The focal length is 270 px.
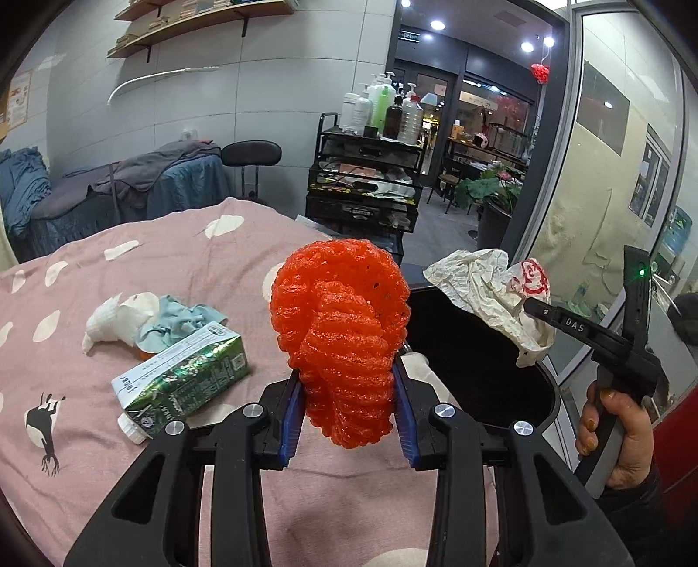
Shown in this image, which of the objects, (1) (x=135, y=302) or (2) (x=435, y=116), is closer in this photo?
(1) (x=135, y=302)

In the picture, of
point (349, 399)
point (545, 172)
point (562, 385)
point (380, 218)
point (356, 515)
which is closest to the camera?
point (349, 399)

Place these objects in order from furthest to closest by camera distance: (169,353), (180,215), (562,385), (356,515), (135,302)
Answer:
(562,385), (180,215), (135,302), (169,353), (356,515)

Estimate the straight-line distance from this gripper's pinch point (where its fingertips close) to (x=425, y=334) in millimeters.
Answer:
400

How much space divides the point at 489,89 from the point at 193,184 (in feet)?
14.99

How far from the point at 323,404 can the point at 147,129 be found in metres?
1.86

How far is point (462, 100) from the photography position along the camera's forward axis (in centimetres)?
318.3

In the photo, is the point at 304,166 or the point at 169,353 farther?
the point at 304,166

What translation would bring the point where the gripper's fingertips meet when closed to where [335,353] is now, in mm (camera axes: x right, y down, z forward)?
(-5, -14, -39)

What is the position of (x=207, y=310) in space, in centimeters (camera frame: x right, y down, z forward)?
(-15.6, 2.0, 26.4)

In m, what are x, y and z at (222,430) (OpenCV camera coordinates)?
(-0.037, 0.040, 0.064)

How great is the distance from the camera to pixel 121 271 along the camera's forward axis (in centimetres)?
27.4

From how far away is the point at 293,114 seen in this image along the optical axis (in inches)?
42.55

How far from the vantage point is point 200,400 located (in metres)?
0.18

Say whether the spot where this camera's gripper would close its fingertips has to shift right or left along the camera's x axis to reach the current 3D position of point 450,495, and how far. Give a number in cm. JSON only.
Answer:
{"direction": "right", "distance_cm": 2.3}

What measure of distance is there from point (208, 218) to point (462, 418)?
1.427 feet

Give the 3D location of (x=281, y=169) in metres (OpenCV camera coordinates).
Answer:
(-0.356, -0.634, 1.244)

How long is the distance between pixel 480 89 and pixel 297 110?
3868 mm

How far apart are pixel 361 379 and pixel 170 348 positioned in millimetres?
179

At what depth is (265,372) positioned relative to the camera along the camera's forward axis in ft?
0.70

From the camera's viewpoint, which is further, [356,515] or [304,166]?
[304,166]

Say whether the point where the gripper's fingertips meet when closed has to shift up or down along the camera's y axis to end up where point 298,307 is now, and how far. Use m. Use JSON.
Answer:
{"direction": "up", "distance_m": 0.029}

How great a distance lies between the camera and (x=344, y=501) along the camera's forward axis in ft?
0.40

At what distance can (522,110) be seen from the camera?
10.027 feet

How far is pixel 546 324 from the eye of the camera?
22.7 centimetres

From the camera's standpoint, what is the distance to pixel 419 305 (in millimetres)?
449

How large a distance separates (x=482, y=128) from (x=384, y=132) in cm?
390.1
